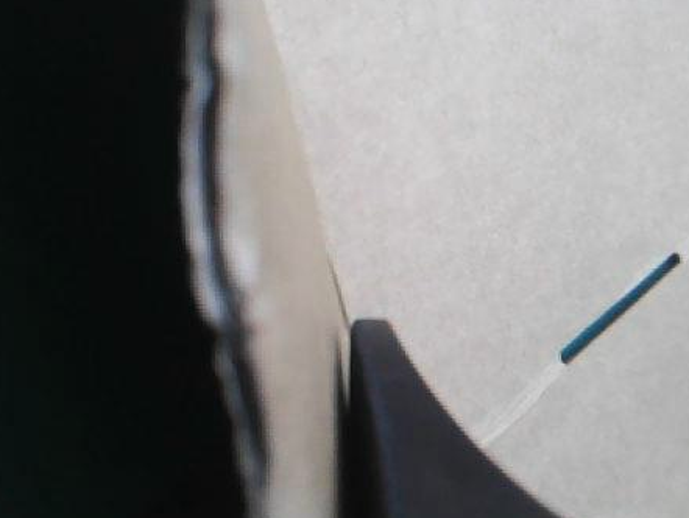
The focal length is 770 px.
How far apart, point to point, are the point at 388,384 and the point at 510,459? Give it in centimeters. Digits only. 10.1
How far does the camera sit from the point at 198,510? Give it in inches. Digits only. 2.8
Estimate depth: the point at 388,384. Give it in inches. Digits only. 3.8
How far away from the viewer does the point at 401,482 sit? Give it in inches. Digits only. 3.0
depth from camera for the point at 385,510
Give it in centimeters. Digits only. 7.3
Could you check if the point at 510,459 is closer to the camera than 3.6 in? no
